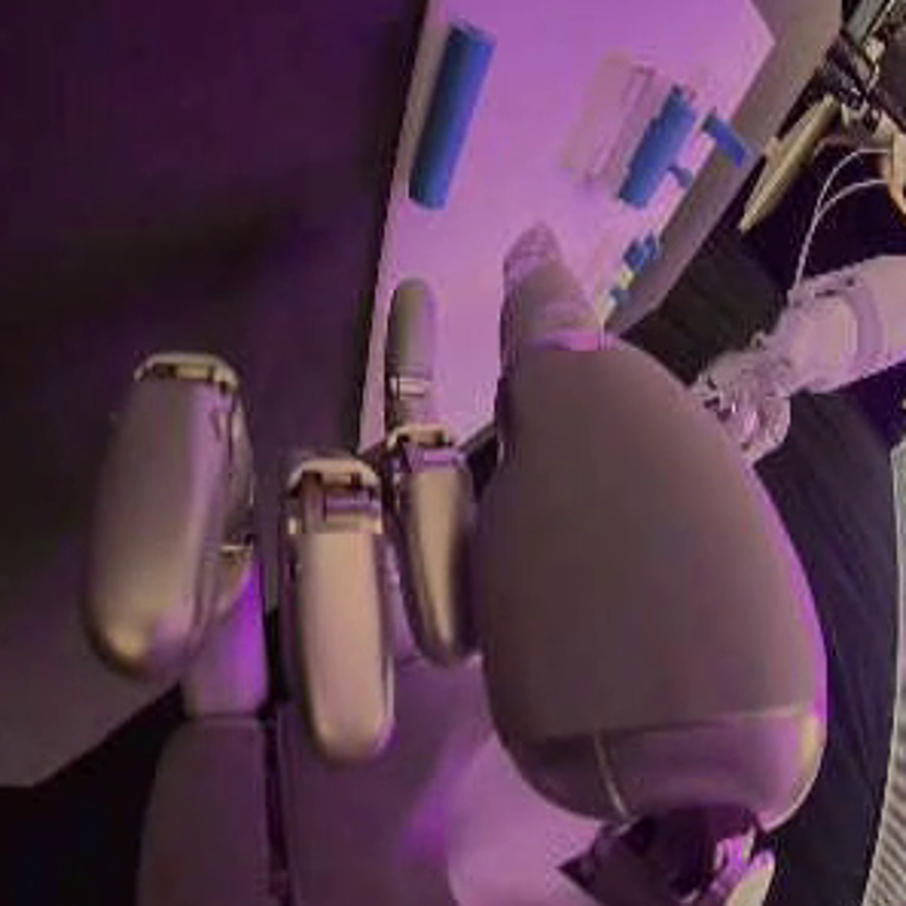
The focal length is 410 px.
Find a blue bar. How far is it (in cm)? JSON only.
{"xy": [453, 117], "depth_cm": 11.3}
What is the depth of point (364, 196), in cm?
13.7
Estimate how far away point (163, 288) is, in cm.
9.9
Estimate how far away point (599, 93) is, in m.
0.180
